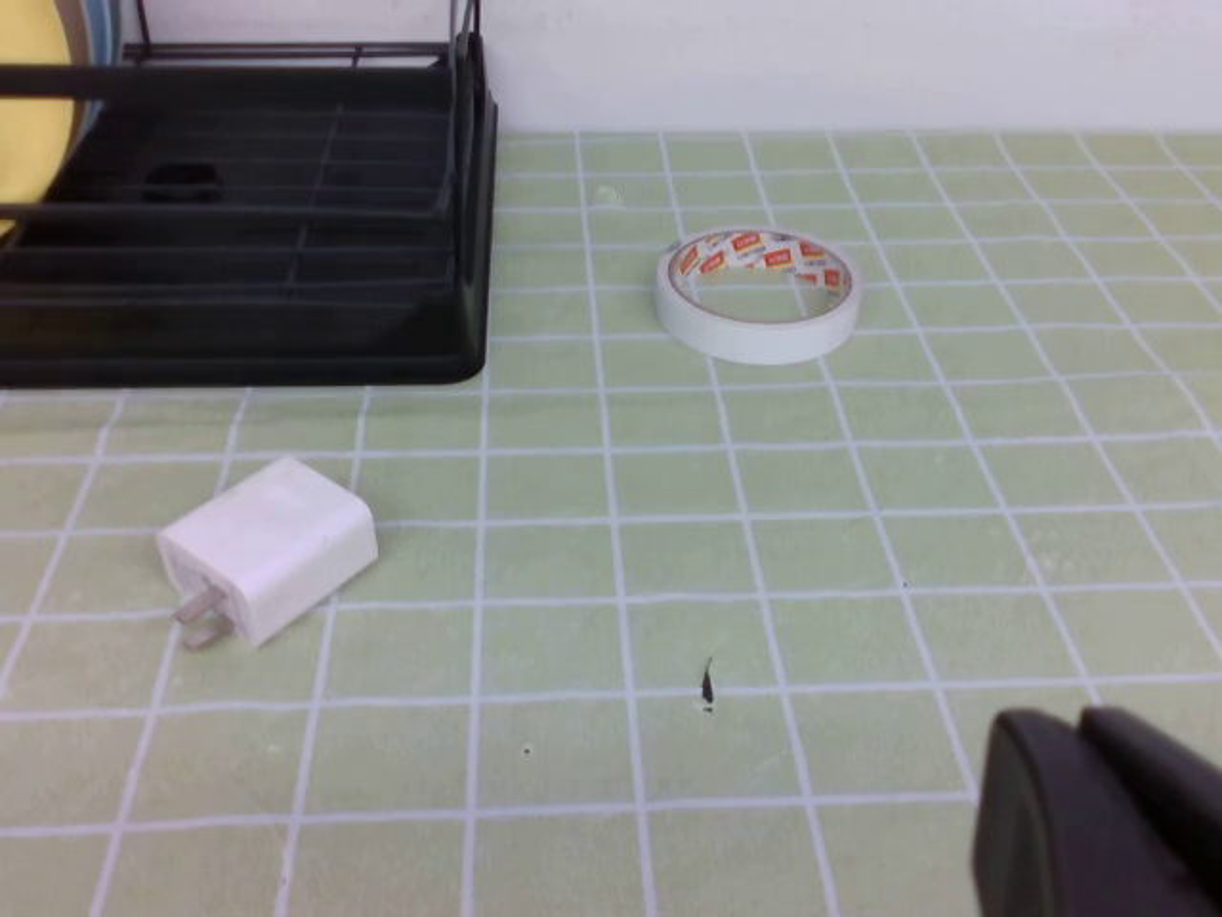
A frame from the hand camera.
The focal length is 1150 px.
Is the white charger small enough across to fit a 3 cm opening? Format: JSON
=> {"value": false}
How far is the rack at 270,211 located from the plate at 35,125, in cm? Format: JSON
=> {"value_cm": 10.5}
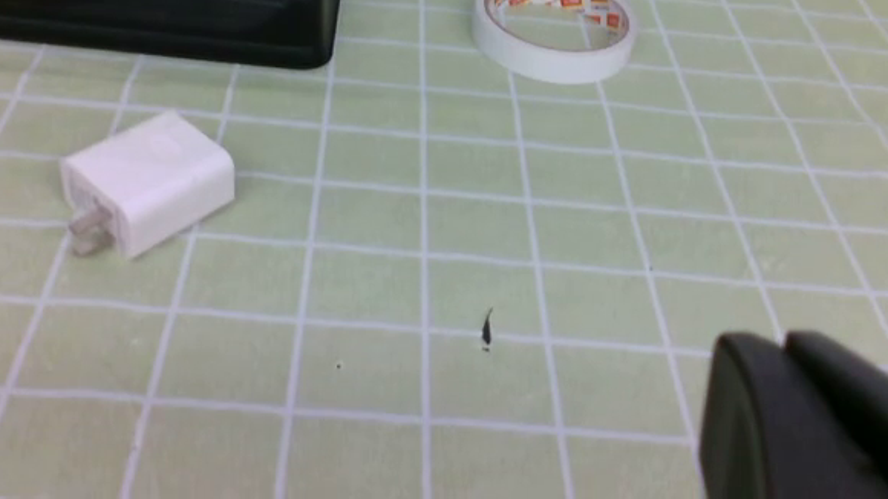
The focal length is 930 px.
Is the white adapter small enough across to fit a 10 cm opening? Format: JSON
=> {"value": true}
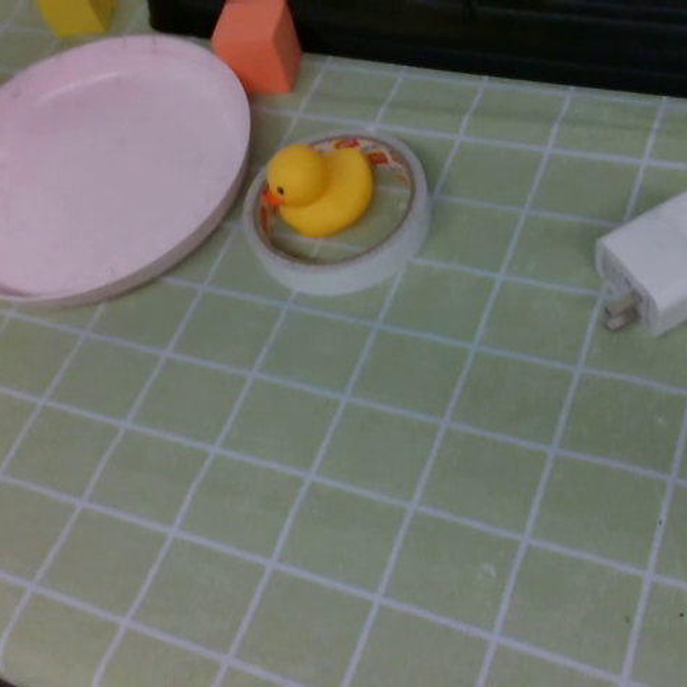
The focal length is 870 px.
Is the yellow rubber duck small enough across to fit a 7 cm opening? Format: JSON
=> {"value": true}
